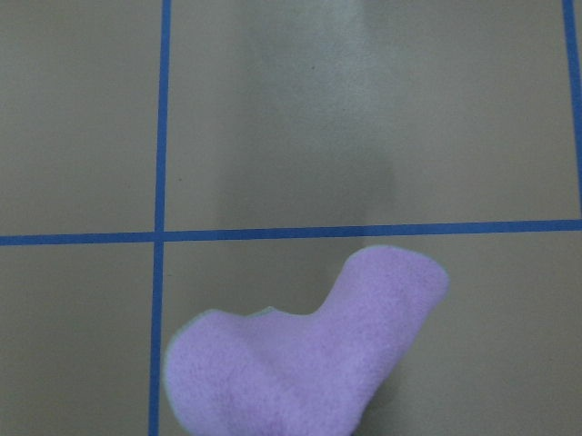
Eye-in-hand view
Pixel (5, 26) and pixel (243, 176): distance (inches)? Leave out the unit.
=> 12.7
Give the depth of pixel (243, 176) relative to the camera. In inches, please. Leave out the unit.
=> 16.4
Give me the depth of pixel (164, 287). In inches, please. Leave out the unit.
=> 16.2
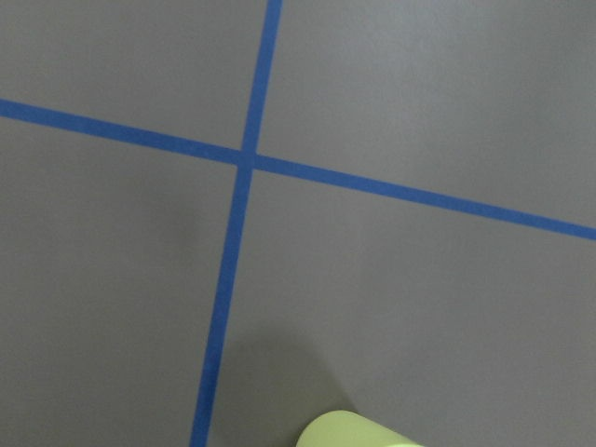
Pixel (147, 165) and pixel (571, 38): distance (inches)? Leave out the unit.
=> 13.6
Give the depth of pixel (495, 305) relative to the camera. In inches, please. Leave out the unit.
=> 12.4
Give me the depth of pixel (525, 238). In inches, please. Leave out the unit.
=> 12.8
